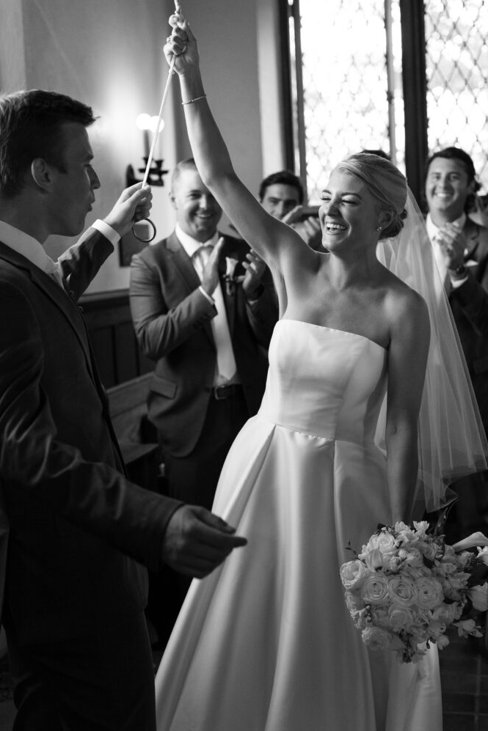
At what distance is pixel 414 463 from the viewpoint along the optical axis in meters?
2.29

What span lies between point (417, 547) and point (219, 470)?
1.61m

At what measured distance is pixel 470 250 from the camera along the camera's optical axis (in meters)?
3.88

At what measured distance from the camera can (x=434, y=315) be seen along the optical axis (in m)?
2.71

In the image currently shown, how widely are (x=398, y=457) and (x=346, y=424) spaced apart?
18 centimetres

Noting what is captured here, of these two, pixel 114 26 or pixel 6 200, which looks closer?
pixel 6 200

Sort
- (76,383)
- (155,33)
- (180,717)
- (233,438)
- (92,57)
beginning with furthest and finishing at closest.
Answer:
(155,33) → (92,57) → (233,438) → (180,717) → (76,383)

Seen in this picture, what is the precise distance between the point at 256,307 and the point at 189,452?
2.04 feet

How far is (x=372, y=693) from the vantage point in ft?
7.51

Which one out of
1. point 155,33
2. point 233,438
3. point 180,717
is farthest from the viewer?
point 155,33

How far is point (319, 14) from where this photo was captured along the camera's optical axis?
6.90m

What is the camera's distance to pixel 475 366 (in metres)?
3.82

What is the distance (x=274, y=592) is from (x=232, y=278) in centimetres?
149

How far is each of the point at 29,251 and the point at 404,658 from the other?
1.15 meters

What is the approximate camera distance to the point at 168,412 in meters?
3.38

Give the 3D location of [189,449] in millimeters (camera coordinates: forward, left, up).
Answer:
(3338, 211, -328)

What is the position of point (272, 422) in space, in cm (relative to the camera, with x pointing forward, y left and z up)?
(247, -8, -16)

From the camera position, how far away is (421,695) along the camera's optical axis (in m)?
2.30

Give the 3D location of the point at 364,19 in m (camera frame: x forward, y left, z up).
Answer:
(6.80, -0.95, 2.74)

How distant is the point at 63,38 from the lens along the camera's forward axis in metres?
4.41

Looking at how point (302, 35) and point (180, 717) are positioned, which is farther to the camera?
point (302, 35)

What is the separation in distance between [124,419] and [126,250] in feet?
4.20

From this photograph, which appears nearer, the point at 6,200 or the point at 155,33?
the point at 6,200
